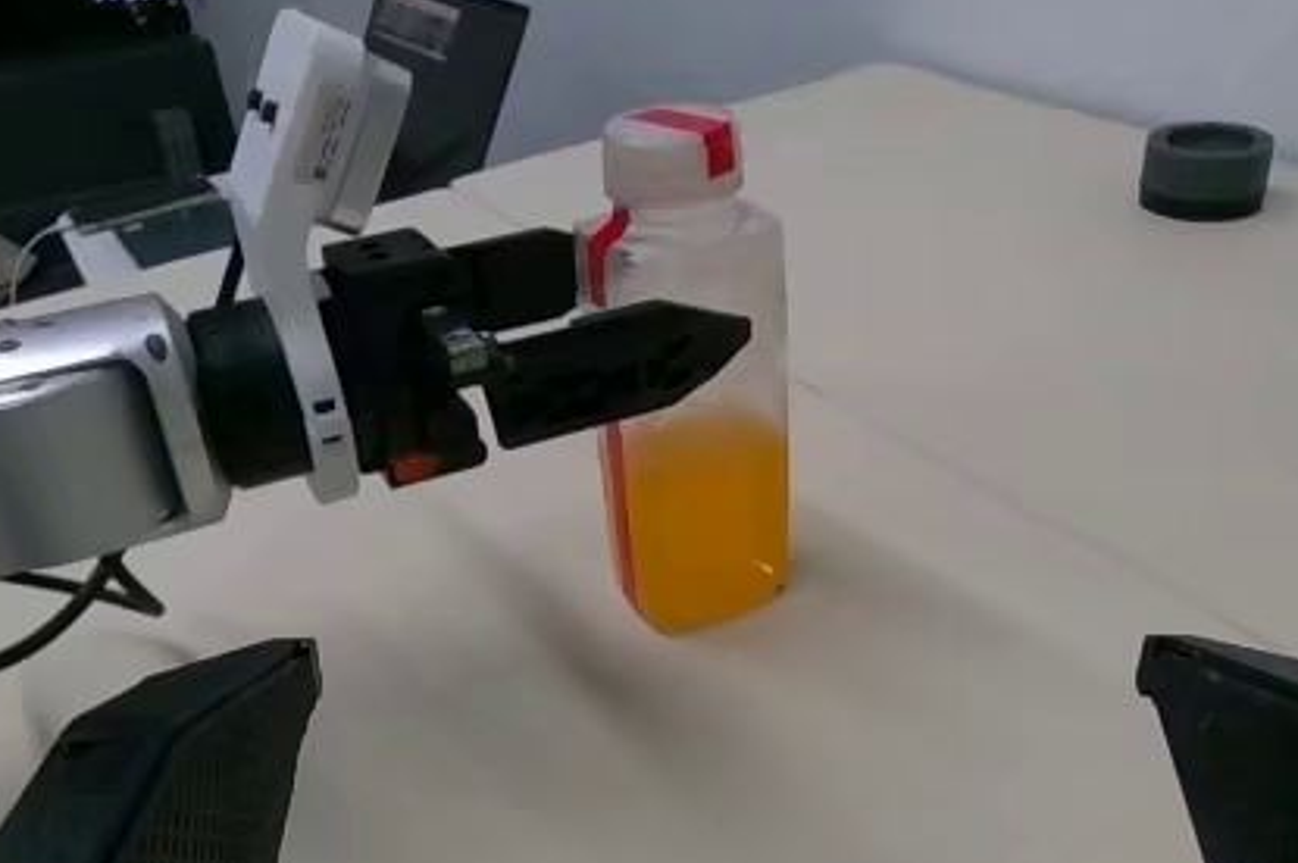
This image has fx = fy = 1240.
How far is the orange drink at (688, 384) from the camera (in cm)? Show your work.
True size: about 16.2 cm
Edges: (673, 106), (702, 631)
Size in pixels = sqrt((702 - 673)^2 + (631 - 106)^2) = 526 px
Depth = focal length * true size / size in pixels = 1240 * 16.2 / 526 = 38.2 cm
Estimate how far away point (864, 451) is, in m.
0.481
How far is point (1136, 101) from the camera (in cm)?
75.8
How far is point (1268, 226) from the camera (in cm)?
62.0
